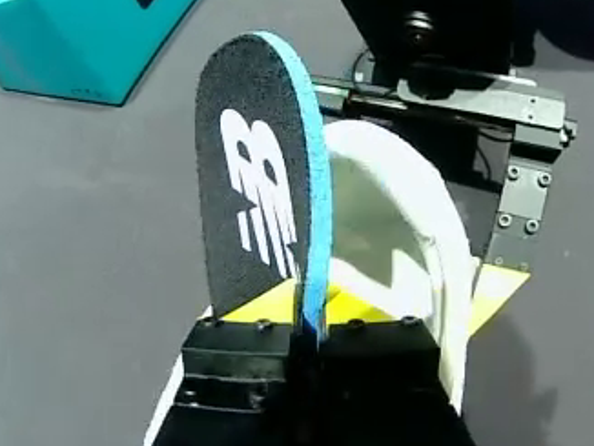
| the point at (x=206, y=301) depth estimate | 0.226 metres. |
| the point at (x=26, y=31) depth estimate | 0.236 metres. |
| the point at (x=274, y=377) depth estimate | 0.080 metres. |
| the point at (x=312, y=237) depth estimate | 0.101 metres. |
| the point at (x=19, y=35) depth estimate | 0.246 metres. |
